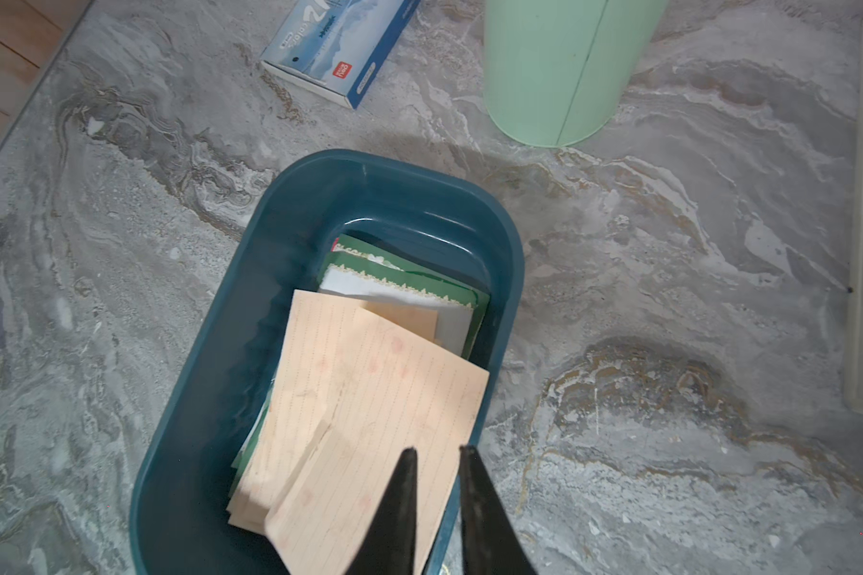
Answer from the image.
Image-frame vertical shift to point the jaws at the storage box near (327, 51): Up.
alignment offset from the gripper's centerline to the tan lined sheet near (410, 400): 0.8 inches left, then 2.1 inches down.
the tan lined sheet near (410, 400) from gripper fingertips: 3.8 inches.
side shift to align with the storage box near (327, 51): 4.1 inches left.
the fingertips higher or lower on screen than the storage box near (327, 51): Lower.
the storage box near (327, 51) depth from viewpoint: 11.2 inches.
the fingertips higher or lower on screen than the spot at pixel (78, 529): Higher.
